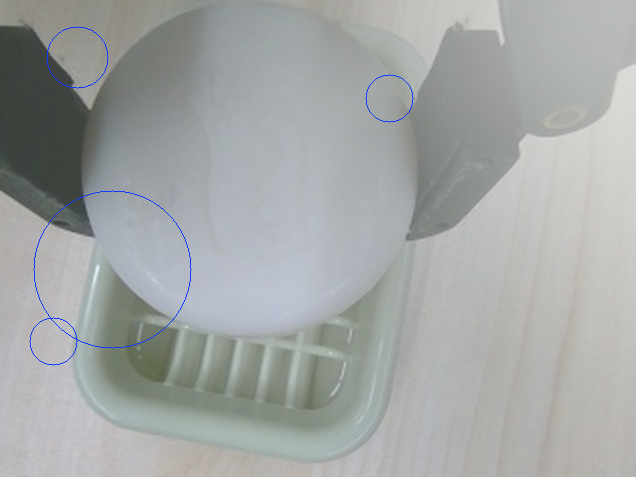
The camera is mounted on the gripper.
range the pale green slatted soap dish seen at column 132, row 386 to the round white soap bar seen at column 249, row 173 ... 7.5cm
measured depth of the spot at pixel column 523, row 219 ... 15.9cm
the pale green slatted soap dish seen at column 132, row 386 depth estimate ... 11.3cm
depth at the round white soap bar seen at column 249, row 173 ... 7.2cm
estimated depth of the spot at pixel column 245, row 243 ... 7.1cm
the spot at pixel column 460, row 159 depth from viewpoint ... 7.0cm
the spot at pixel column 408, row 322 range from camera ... 15.1cm
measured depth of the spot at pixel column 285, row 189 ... 7.2cm
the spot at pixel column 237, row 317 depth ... 7.5cm
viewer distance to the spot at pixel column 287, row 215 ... 7.2cm
